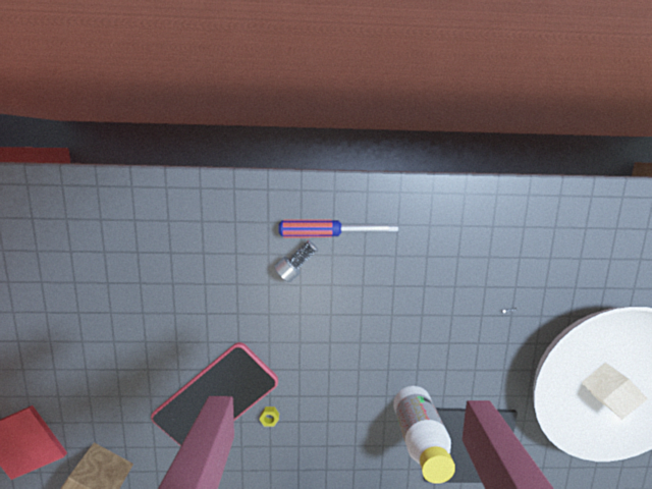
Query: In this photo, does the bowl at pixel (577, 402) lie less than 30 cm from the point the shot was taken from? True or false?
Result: false
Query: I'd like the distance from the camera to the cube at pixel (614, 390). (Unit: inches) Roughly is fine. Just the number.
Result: 17
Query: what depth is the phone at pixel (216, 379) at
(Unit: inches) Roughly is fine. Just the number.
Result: 17
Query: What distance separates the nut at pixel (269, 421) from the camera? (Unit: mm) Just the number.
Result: 460
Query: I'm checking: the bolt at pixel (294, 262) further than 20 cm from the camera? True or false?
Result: true
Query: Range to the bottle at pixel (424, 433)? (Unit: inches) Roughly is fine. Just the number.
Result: 15
